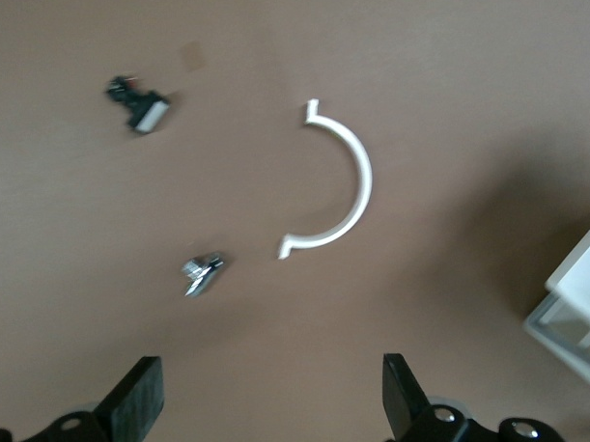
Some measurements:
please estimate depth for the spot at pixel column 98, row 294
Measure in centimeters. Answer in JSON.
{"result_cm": 47.7}
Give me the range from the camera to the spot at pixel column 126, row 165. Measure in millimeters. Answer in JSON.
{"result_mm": 452}
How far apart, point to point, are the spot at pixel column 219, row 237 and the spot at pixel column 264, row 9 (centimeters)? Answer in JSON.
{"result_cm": 27.8}
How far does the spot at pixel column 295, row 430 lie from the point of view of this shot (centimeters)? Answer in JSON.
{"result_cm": 53.3}
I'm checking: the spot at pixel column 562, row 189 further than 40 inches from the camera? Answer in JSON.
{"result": false}
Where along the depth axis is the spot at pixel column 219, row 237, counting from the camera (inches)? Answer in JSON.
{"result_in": 18.7}
